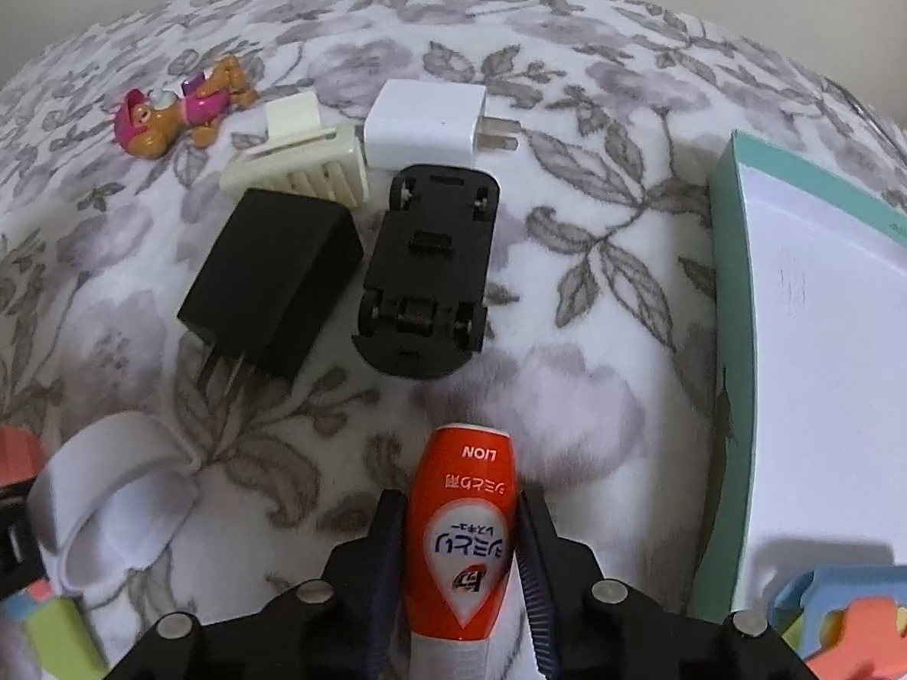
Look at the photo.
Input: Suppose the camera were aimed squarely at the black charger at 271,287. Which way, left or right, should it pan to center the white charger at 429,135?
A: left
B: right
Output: B
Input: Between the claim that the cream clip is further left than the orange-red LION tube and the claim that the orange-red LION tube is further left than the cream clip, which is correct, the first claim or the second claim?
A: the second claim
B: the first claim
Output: B
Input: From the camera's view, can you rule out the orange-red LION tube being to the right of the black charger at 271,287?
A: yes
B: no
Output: B
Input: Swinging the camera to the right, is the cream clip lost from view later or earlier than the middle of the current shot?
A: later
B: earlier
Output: B
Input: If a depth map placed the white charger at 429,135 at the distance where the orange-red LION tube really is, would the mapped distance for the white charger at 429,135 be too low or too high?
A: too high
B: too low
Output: B
